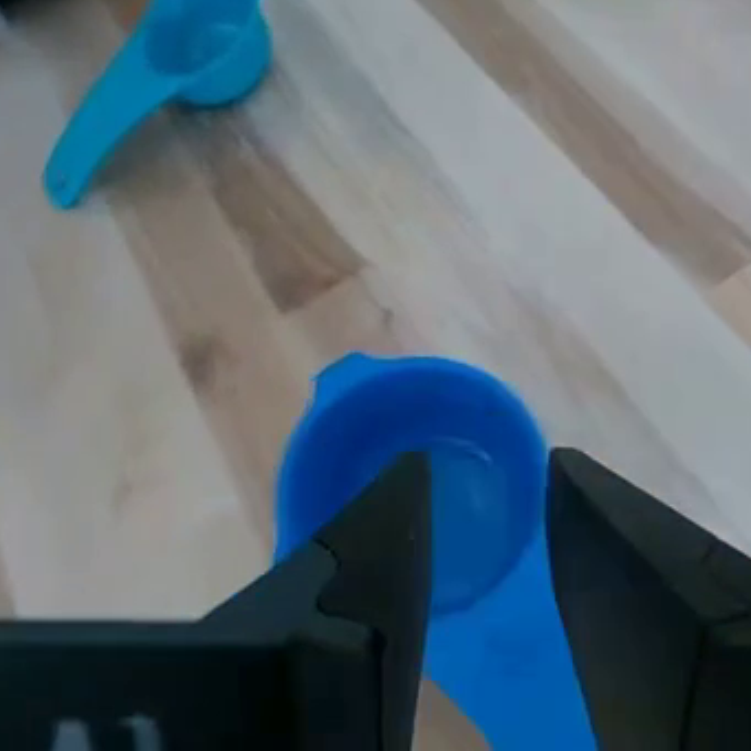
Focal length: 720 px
What's the horizontal offset of the light blue measuring cup at 190,58 from the tool tip in this view?
a) 5 inches left b) 5 inches right
Answer: a
If the hand keeps moving straight where it points, how far until the fingertips are level with the light blue measuring cup at 190,58?
a) 22 inches b) 10 inches c) 44 inches d) 5 inches
Answer: b
